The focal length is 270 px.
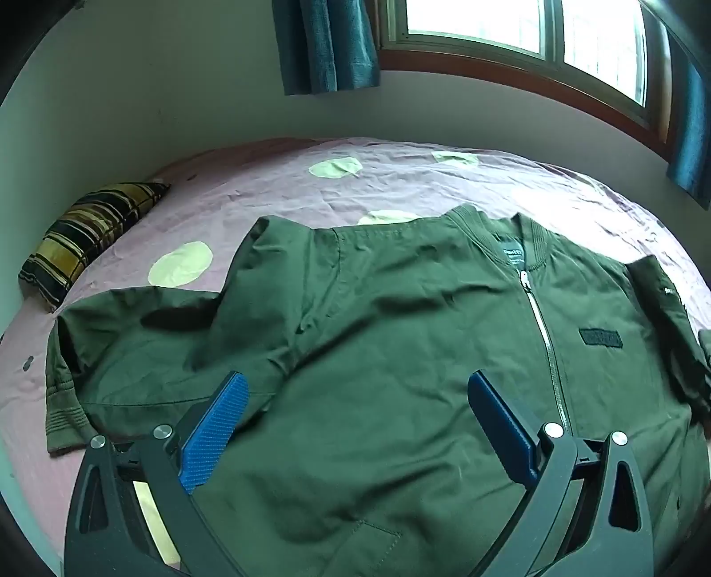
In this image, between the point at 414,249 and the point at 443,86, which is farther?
the point at 443,86

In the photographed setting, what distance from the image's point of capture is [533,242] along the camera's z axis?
30.7 centimetres

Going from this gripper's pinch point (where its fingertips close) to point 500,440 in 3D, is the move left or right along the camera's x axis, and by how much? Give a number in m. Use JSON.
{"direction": "right", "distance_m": 0.050}

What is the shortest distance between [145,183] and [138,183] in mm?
19

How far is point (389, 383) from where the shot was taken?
192mm

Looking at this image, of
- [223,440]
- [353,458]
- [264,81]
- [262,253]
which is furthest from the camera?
[264,81]

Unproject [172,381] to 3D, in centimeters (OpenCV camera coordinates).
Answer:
(-14.3, 6.6, 17.0)

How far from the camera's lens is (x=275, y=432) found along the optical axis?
16.0 centimetres

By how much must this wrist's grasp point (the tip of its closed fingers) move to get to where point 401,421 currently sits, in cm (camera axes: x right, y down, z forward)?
(3.1, 5.0, 3.9)

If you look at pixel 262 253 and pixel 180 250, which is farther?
pixel 180 250

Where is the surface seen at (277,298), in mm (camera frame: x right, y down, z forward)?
(-61, 1, 204)

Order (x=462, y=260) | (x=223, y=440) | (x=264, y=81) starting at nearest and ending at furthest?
1. (x=223, y=440)
2. (x=462, y=260)
3. (x=264, y=81)

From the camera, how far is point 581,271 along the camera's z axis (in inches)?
10.65

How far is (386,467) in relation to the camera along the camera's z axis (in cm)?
13.8

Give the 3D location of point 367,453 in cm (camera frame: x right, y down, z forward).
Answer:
(0.7, 9.8, 15.1)

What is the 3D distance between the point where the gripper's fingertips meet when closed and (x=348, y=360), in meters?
0.079

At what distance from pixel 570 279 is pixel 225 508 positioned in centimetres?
40.8

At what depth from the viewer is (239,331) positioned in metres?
0.194

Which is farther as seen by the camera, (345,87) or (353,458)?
(345,87)

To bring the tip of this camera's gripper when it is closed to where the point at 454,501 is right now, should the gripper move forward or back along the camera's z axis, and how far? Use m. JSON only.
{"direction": "back", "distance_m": 0.020}

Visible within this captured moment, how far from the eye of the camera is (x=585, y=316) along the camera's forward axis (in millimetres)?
225

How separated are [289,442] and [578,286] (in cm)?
35.4

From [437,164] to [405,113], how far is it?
29.4 cm

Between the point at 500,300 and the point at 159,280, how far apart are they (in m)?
0.402

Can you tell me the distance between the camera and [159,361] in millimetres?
199

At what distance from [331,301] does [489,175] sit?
0.444m

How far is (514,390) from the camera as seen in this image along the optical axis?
0.182 m
